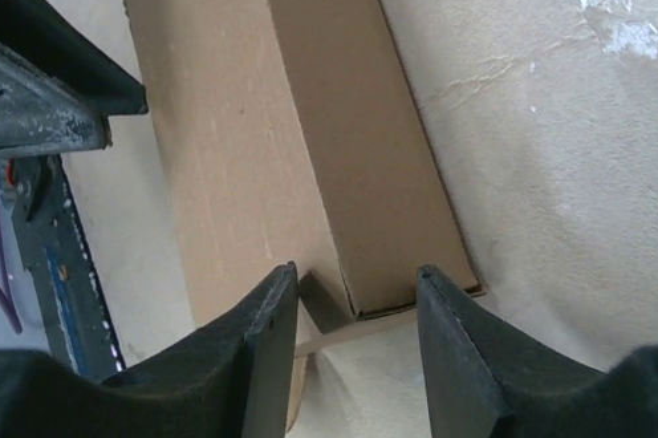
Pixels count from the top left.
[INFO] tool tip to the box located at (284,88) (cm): 5.2
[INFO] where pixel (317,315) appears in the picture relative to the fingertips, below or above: below
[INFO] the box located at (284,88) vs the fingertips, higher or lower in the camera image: higher
